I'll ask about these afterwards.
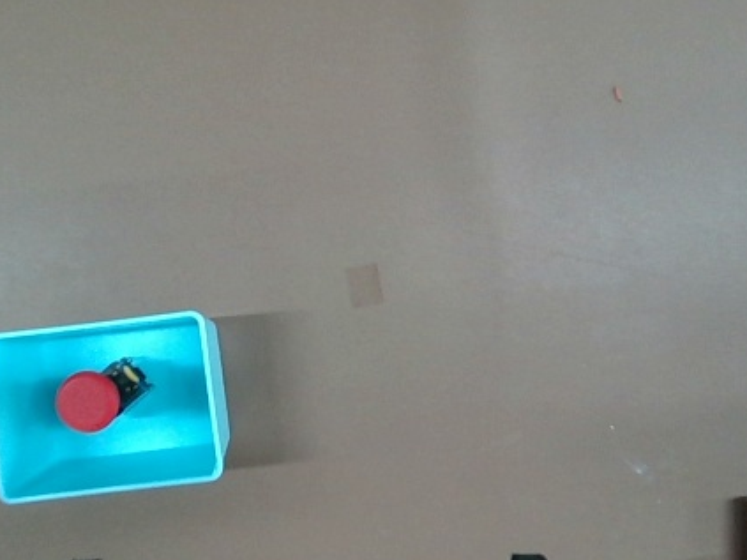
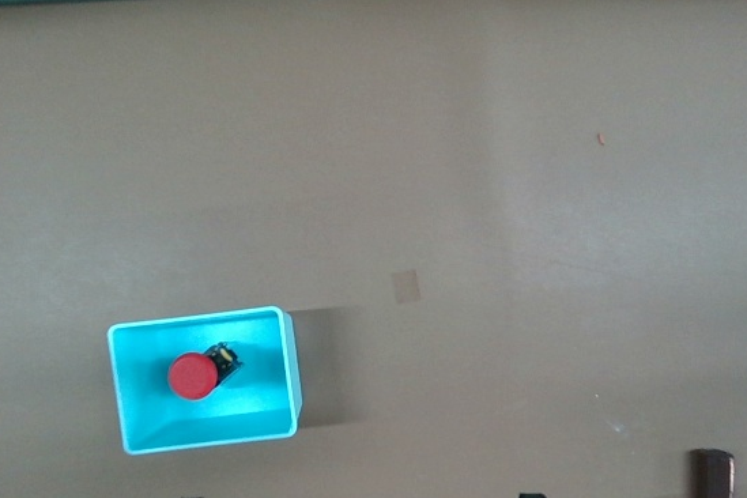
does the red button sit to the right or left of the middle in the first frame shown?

Left.

